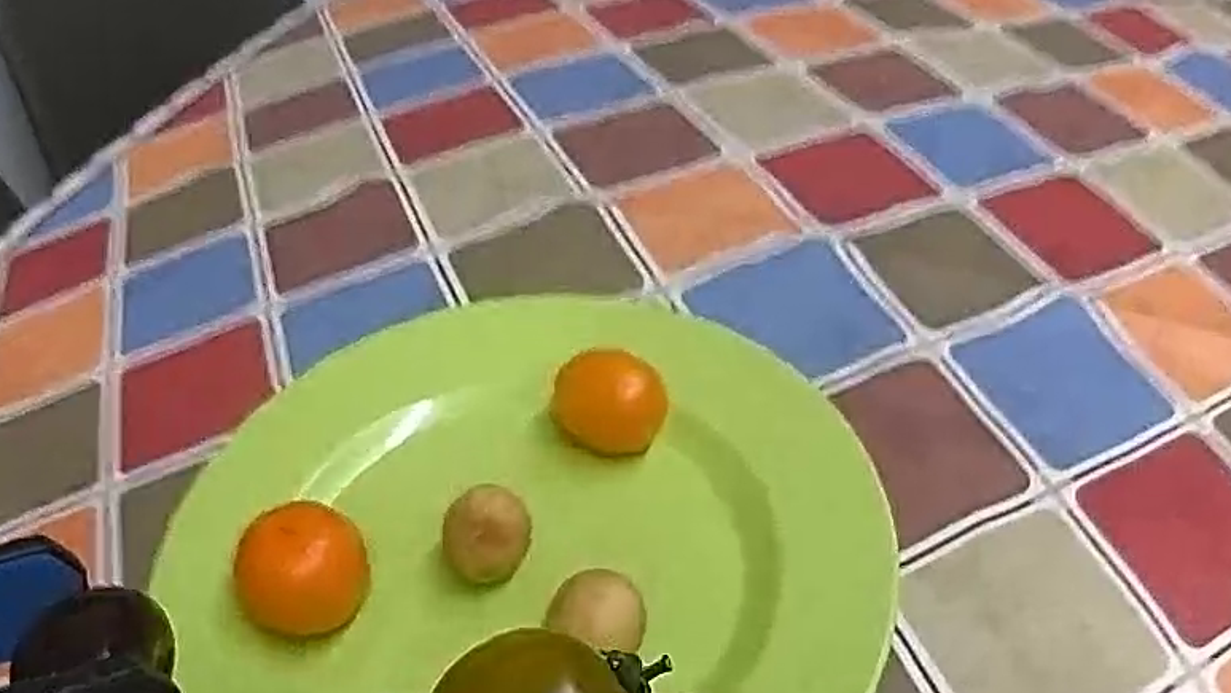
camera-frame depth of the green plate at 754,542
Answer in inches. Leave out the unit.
11.1

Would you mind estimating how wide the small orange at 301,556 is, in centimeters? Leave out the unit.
3.9

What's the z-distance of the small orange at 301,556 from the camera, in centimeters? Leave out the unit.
26.7

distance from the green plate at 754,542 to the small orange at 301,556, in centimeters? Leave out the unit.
12.9

